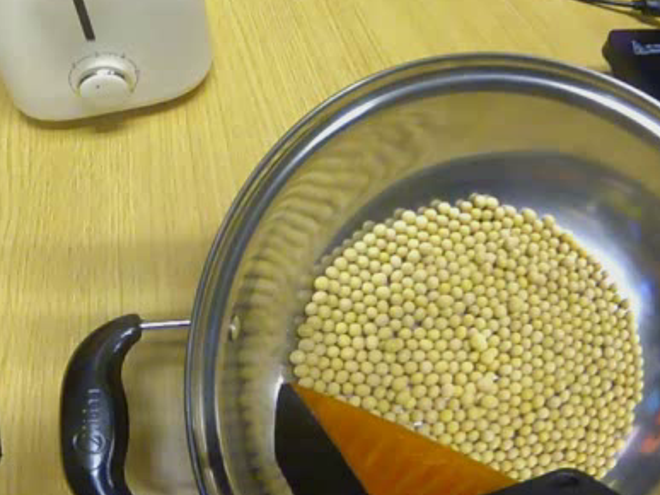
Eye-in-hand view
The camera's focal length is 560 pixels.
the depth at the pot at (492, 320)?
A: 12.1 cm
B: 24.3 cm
B: 24.3 cm
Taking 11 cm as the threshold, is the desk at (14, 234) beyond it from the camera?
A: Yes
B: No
A: Yes
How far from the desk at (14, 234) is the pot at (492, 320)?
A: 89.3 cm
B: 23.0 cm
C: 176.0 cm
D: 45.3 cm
B: 23.0 cm
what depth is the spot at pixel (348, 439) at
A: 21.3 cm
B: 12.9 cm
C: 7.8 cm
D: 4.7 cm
B: 12.9 cm
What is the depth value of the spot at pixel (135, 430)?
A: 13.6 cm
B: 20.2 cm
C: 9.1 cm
B: 20.2 cm
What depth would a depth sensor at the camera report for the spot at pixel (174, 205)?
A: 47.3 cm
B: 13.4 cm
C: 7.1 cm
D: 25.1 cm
D: 25.1 cm
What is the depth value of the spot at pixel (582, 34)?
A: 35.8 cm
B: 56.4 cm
A: 35.8 cm
